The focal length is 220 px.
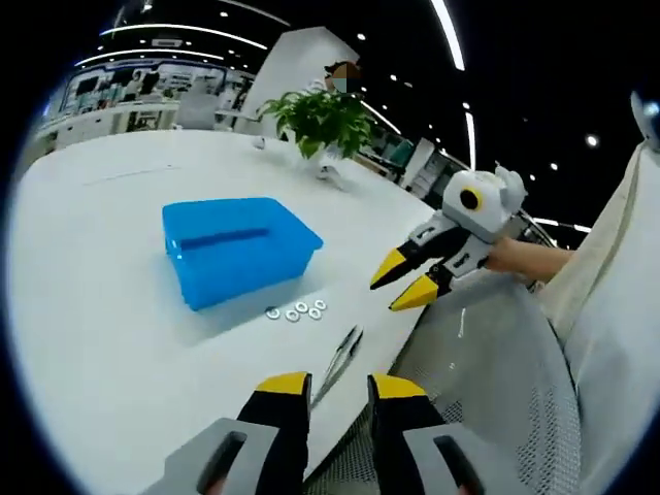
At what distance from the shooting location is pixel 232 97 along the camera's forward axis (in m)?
2.16

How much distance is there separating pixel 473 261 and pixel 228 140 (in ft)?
3.14

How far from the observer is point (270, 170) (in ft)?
1.88

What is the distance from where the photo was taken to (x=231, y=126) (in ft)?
7.56

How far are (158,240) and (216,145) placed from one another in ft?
1.96

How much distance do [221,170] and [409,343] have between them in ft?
1.80

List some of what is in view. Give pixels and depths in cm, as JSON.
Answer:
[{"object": "potted plant", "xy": [320, 120], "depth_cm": 53.0}, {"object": "blue container", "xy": [238, 248], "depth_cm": 26.0}]

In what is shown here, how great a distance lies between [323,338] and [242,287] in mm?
98

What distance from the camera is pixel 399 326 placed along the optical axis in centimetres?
28.9

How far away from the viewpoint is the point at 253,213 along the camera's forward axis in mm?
281

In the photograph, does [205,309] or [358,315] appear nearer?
[205,309]

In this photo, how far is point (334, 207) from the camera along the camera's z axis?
0.54 metres

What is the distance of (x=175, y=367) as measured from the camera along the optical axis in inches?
4.75

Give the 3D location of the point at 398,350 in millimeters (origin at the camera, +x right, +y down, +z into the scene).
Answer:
(70, 102, 252)

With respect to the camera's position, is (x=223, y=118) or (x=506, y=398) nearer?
(x=506, y=398)

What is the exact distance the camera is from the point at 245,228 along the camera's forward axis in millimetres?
285

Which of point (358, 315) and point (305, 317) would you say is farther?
point (358, 315)

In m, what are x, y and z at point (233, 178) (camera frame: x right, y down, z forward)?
(-0.253, -0.208, 0.428)
